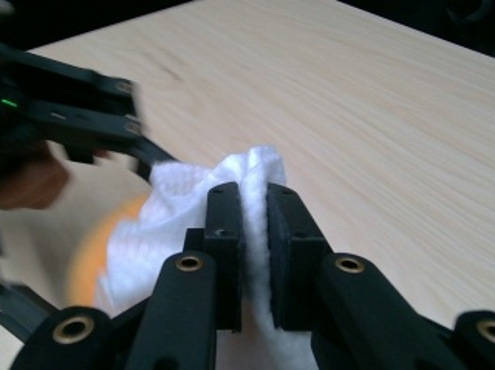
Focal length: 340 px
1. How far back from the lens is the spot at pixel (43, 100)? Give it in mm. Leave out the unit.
143
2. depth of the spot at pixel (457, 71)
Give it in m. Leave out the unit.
0.420
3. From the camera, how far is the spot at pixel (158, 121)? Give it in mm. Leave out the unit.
341
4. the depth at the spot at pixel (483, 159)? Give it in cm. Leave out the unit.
31.7
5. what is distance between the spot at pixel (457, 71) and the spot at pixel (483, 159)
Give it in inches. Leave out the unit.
6.2
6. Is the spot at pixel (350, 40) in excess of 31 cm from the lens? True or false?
true
